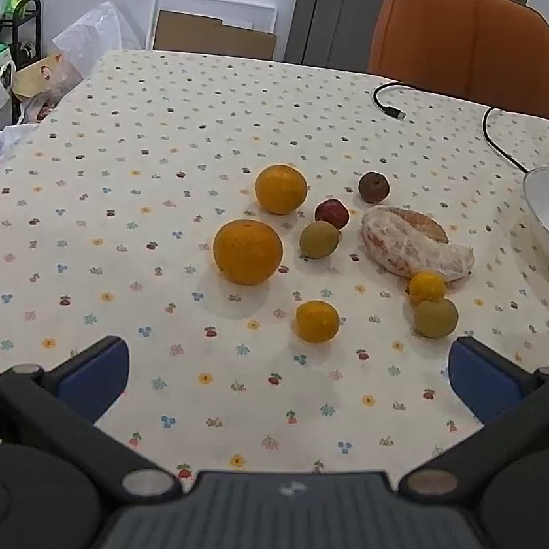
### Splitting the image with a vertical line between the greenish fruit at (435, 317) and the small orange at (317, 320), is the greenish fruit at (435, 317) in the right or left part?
Right.

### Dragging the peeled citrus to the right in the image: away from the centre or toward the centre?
Away from the centre.

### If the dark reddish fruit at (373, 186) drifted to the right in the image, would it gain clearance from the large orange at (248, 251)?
Yes.

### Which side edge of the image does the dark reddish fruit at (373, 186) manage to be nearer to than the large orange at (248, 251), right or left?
Right.

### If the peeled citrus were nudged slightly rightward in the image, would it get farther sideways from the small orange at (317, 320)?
Yes.

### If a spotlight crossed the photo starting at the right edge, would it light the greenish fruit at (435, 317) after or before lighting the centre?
Before.

